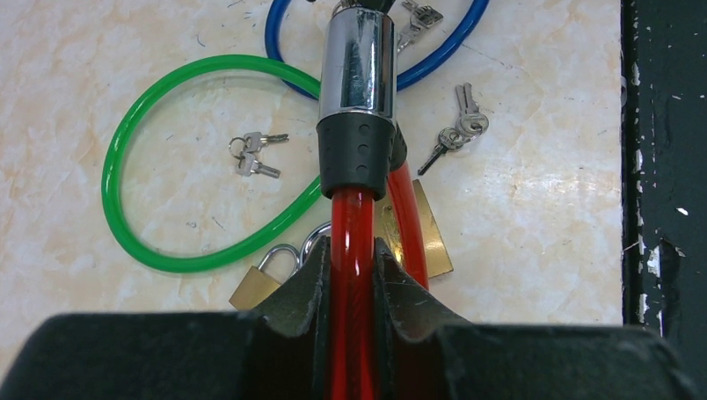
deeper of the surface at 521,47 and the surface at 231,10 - The surface at 231,10
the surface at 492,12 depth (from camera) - 0.302 m
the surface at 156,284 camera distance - 0.306 m
